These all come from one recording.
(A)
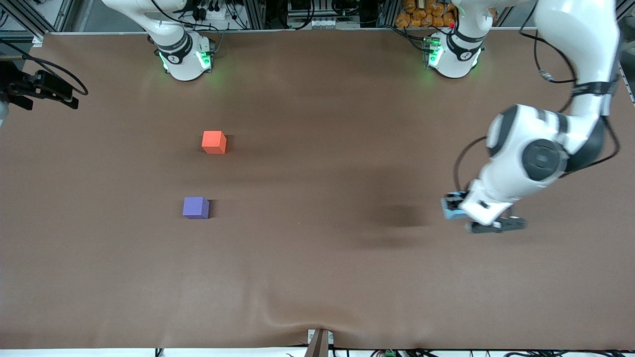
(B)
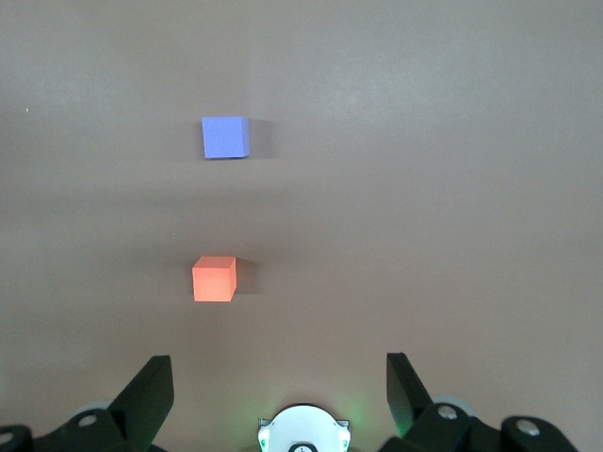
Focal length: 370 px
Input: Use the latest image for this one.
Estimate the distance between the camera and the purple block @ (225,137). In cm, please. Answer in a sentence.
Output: It's about 54.7 centimetres away.
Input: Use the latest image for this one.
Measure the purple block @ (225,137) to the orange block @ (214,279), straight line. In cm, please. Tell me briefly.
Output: ~23.0 centimetres
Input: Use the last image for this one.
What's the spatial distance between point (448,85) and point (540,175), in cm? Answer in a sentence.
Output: My estimate is 22.0 centimetres.
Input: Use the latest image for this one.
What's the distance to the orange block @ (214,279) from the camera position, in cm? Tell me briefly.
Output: Looks like 60.5 centimetres.
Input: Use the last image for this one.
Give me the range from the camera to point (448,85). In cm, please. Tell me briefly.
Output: Close to 57.6 centimetres.
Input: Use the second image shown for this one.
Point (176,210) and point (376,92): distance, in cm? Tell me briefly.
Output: Best guess: 39.1 centimetres.
